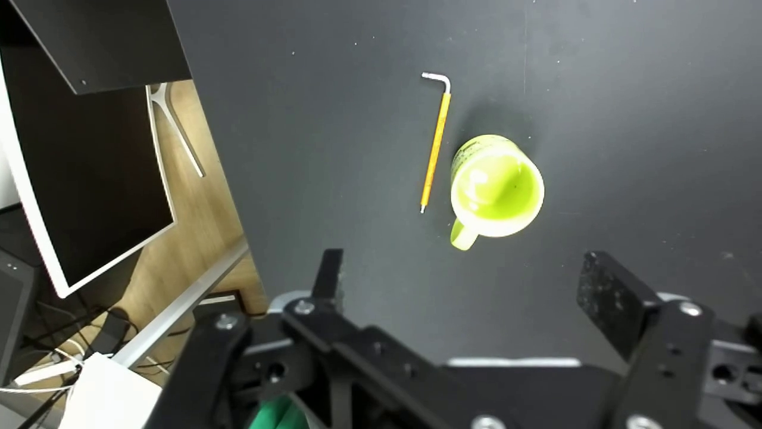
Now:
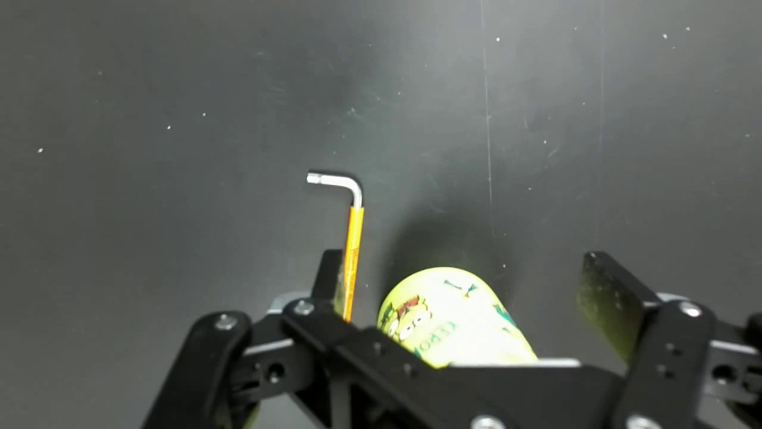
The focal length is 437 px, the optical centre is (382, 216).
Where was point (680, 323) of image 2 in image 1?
on the gripper
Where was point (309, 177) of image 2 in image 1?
[423, 74]
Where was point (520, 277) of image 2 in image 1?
[539, 146]
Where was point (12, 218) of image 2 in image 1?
[270, 88]
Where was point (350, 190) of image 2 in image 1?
[444, 83]
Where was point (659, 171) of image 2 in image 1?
[632, 83]
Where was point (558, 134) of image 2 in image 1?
[567, 56]
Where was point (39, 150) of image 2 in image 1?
[290, 52]
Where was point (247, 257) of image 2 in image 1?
[383, 120]
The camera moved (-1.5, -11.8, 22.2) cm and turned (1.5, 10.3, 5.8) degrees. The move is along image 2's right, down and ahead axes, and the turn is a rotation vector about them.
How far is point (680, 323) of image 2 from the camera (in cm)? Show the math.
Same point in image 1: it moves with the camera, so can't triangulate
Depth ≈ 10.8 cm
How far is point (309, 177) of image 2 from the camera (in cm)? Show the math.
Same point in image 1: (423, 74)
Lens distortion: small
With the camera's turn undone = (423, 74) rotated by (-1.5, -10.3, -5.8) degrees = (330, 87)
Disparity in y = 87 - 177 = -90 px
Pixels from centre = 87 - 216 = -129 px
Depth = (focal length * move down - pixels from centre * move ahead) / disparity = (437 * (-11.8) - (-129) * 22.2) / (-90) = (-5156.6 - (-2863.8)) / (-90) = -2292.8 / (-90) = 25.5 cm
